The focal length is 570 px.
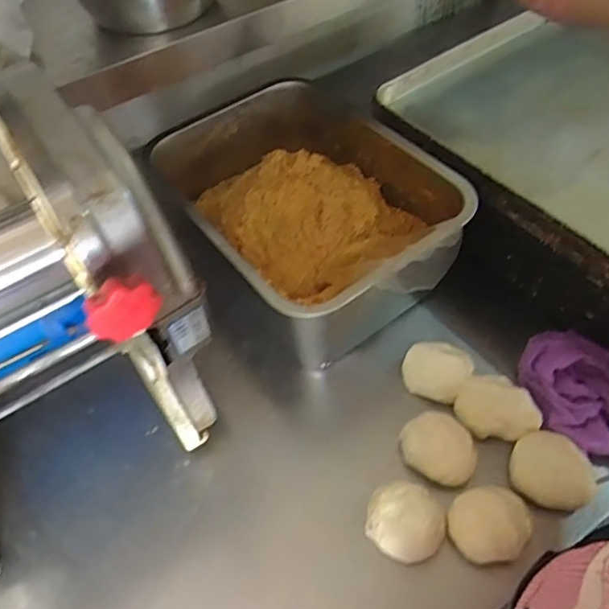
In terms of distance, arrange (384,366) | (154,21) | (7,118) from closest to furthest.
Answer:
(7,118)
(154,21)
(384,366)

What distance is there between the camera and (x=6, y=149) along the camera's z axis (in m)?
0.367

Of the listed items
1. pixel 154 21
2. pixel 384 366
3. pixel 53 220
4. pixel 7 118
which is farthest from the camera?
pixel 384 366

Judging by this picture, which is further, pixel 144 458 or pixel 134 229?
pixel 144 458

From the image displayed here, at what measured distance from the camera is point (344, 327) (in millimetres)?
739

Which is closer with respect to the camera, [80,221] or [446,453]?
[80,221]

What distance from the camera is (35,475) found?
627 mm

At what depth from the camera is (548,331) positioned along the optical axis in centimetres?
67.6

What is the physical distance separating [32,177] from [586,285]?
54.2 cm

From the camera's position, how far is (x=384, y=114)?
72.8 centimetres

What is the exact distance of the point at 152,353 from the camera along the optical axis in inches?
18.85

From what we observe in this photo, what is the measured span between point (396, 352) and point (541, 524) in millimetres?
221

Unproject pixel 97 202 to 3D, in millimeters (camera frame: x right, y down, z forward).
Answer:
(-126, -62, 342)

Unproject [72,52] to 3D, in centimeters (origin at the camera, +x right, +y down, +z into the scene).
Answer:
(-25.1, -27.1, 59.4)

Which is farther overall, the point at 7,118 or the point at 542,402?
the point at 542,402

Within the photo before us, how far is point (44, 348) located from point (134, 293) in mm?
246

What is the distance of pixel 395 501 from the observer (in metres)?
0.533

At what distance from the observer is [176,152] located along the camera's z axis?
0.742 m

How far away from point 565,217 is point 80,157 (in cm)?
55.9

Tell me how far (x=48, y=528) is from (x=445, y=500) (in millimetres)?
401

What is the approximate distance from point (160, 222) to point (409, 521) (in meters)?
0.340

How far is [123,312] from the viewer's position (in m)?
0.344

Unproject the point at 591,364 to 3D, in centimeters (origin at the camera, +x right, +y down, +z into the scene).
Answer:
(30.1, 6.2, 61.8)
